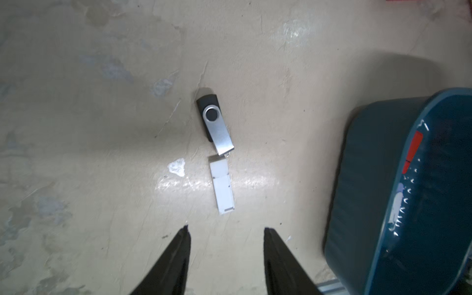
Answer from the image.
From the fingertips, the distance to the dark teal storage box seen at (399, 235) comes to 33 cm.
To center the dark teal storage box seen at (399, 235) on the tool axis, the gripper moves 27 cm right and 15 cm down.
